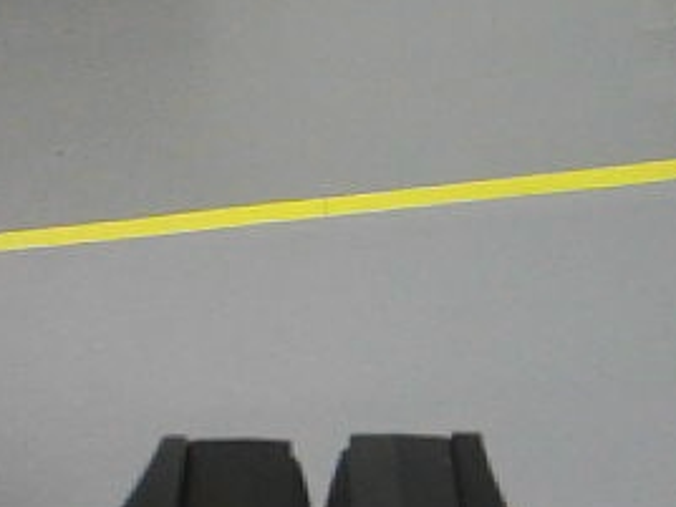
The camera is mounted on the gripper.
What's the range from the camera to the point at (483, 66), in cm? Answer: Estimated at 218.2 cm.
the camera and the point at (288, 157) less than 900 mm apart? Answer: No.
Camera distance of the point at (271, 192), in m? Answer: About 1.913 m from the camera.
